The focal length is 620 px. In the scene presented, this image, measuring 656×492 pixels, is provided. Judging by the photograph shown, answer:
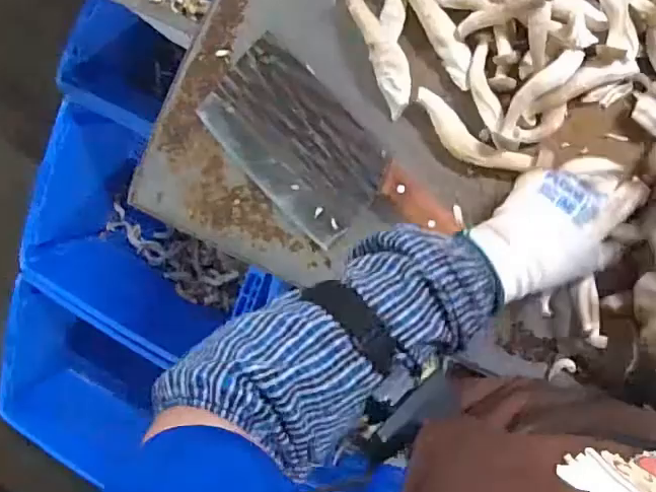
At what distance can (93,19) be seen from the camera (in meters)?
1.116

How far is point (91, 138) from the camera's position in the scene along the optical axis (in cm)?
128.1

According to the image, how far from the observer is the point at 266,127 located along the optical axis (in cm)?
56.3

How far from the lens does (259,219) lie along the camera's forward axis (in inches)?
22.90

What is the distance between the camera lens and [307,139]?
0.550 metres

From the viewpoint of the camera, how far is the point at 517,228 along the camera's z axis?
43.8cm

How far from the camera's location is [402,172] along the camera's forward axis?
525mm

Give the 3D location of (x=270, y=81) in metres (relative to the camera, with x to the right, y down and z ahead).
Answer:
(-0.060, -0.150, 0.561)

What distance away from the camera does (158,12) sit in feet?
2.830

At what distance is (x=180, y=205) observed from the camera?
0.595 m
